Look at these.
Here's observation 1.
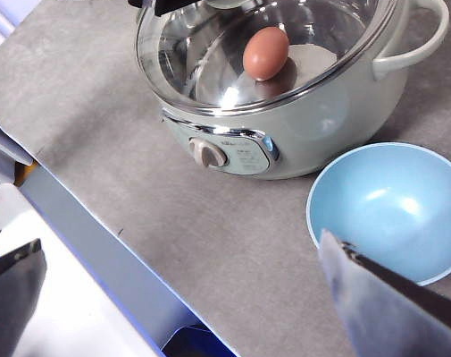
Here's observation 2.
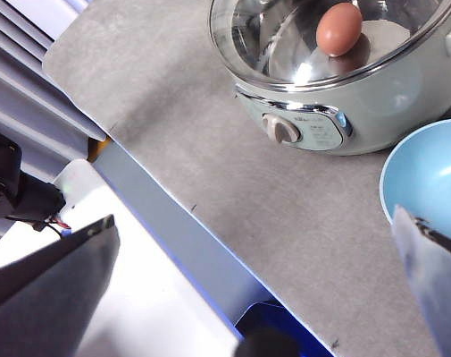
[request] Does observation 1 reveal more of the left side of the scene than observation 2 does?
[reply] no
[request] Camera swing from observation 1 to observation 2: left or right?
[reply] left
